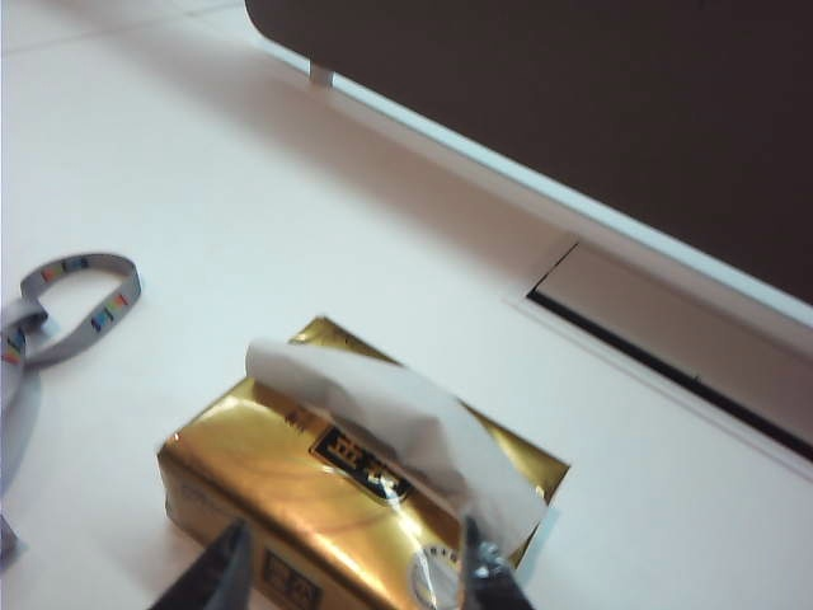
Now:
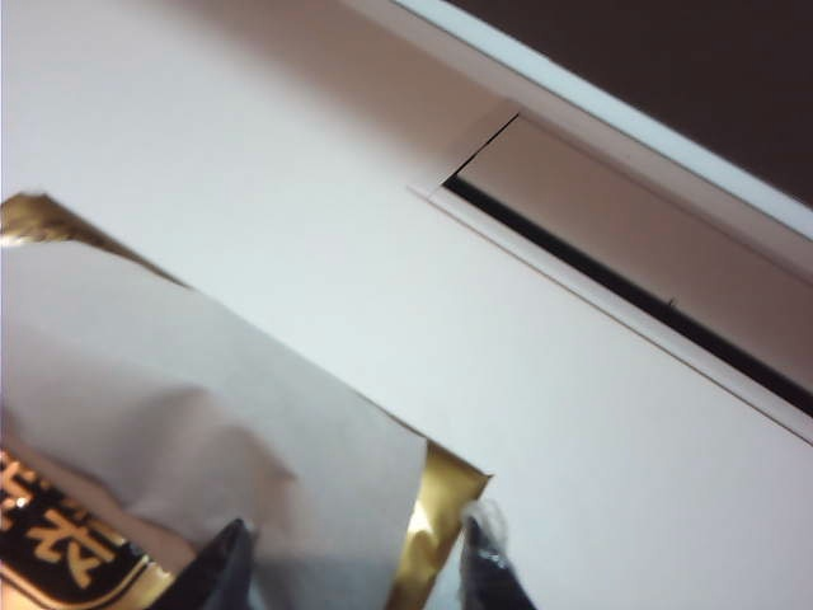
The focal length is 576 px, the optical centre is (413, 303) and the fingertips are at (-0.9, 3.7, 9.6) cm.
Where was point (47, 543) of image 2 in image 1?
[372, 474]
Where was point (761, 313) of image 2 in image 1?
[768, 384]
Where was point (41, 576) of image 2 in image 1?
[373, 488]
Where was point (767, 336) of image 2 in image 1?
[772, 400]
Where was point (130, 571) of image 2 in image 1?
[406, 489]
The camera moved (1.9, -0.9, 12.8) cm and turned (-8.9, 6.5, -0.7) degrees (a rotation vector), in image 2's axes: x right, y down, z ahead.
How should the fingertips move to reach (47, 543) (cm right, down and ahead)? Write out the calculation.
In image 1: (372, 474)
Lens distortion: small
Without the rotation = (372, 474) rotated by (8.9, -6.5, 0.7) degrees = (306, 381)
Shift in x = 306 - 47 = 259 px
Pixels from centre = 306 - 413 = -107 px
Depth = (focal length · move right - pixels from centre · move ahead) / shift = (576 · 1.9 - (-107) · 12.8) / 259 = (1094.4 - (-1369.6)) / 259 = 2464 / 259 = 9.5 cm
Right of the camera = (x - centre x) · depth / focal length = (47 - 413) · 9.5 / 576 = -6.0 cm
Down from the camera = (y - centre y) · depth / focal length = (543 - 303) · 9.5 / 576 = 4.0 cm
Offset = (right, down, depth) - fingertips = (-6.0, 4.0, 9.5) - (-0.9, 3.7, 9.6) = (-5.1, 0.3, -0.1) cm
Between the fingers? no
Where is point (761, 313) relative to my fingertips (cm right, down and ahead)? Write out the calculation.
In image 1: (768, 384)
Lens distortion: small
Without the rotation = (768, 384) rotated by (8.9, -6.5, 0.7) degrees = (680, 295)
Shift in x = 680 - 761 = -81 px
Pixels from centre = 680 - 413 = 267 px
Depth = (focal length · move right - pixels from centre · move ahead) / shift = (576 · 1.9 - 267 · 12.8) / (-81) = (1094.4 - 3417.6) / (-81) = -2323.2 / (-81) = 28.7 cm
Right of the camera ≈ 17.1 cm
Down from the camera ≈ 0.5 cm
Offset = (right, down, depth) - fingertips = (17.1, 0.5, 28.7) - (-0.9, 3.7, 9.6) = (18.0, -3.2, 19.1) cm
Between the fingers? no
